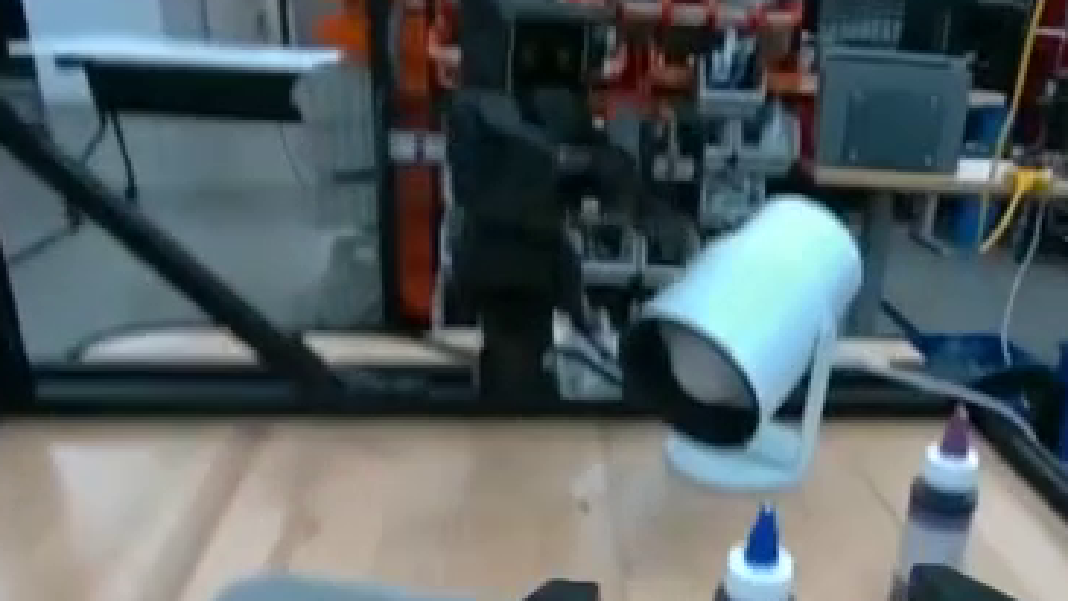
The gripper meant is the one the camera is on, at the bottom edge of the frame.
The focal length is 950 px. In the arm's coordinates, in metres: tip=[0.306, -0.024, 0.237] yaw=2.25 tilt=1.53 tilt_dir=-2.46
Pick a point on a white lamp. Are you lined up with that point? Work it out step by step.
White lamp: at (730, 334)
Where the gripper would land if it went straight down: below the image
Error right in the image ~ 0.026 m
Error up in the image ~ 0.412 m
Image right, in the arm's axes = (cos(yaw), sin(yaw)) = (cos(2.25), sin(2.25)) = (-0.628, 0.778)
Image up, in the arm's axes = (-sin(yaw), cos(yaw)) = (-0.778, -0.628)
Move = error right * image right + error up * image up = 0.026 * (-0.628, 0.778) + 0.412 * (-0.778, -0.628) = (-0.337, -0.239) m
Goal = tip + move = (0.306, -0.024) + (-0.337, -0.239) = (-0.031, -0.263) m
Distance to move = sqrt((-0.337)**2 + (-0.239)**2) = 0.413 m
Lined up (within 0.02 m)? 0.413 >= 0.02, so no
